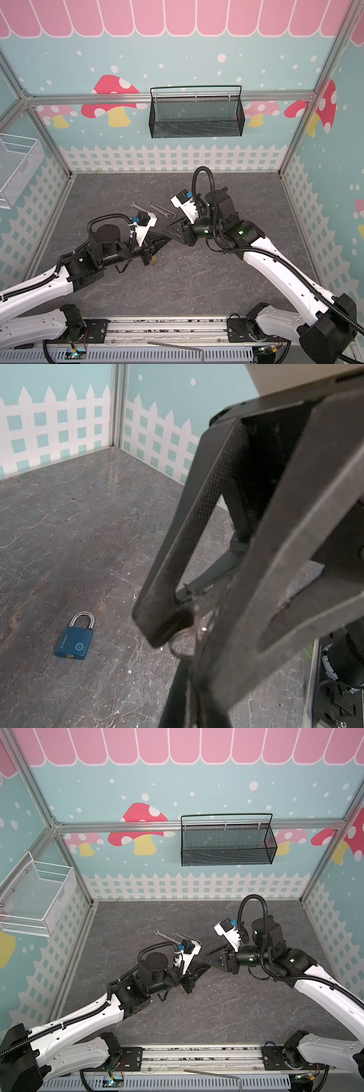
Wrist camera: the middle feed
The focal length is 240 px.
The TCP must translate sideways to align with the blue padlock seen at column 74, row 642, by 6.0 inches left.
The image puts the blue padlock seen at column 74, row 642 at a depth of 12.7 inches.
